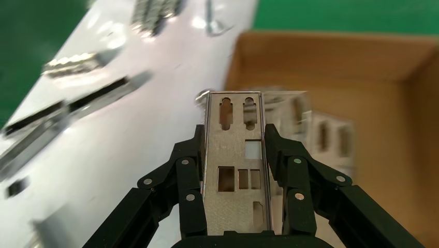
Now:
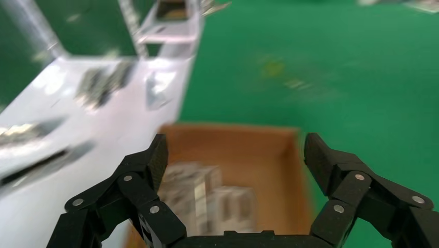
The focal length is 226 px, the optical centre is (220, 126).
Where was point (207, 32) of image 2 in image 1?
out of view
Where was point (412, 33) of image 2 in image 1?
out of view
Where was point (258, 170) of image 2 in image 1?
[359, 99]
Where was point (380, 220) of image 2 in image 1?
on the gripper
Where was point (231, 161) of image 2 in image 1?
[321, 87]
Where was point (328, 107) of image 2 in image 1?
out of view
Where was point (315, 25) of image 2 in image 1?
out of view
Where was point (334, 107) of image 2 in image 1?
out of view
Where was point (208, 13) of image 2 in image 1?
out of view
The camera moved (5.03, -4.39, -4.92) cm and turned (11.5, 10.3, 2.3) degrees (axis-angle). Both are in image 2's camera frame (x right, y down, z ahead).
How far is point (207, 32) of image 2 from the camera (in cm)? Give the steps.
Match in image 1: out of view, so can't triangulate
Depth ~ 53.1 cm
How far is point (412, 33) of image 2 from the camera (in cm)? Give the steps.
Match in image 1: out of view, so can't triangulate
Depth ~ 54.0 cm
